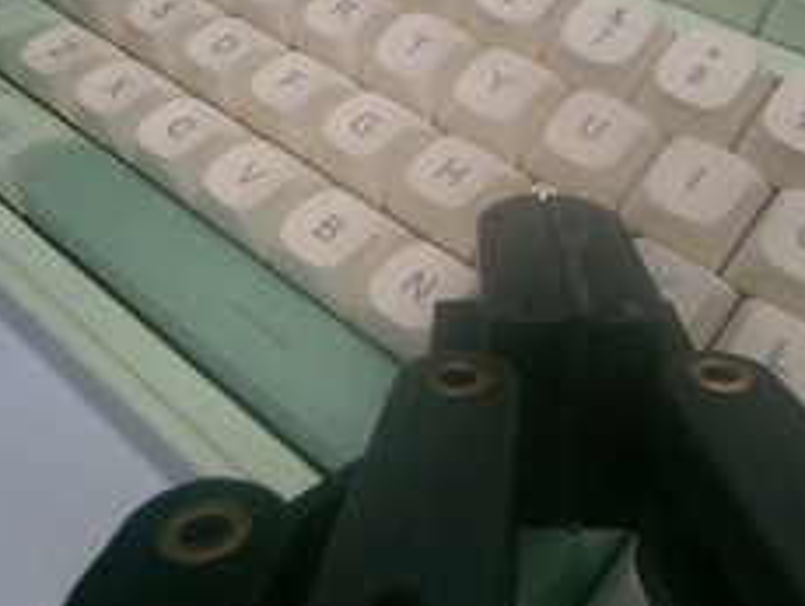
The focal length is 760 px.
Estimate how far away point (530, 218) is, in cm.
10.0
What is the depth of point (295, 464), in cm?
10.7
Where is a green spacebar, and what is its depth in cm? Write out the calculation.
Pixel: (271, 345)
Edge pixels: (171, 343), (241, 250)
Apparent size = sqrt((241 - 171)^2 + (343 - 250)^2) = 116 px
True size ≈ 1.8 cm
Depth = focal length * true size / apparent size = 760 * 1.8 / 116 = 11.8 cm
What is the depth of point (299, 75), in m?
0.14
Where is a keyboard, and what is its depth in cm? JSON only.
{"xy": [204, 99], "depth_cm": 14.5}
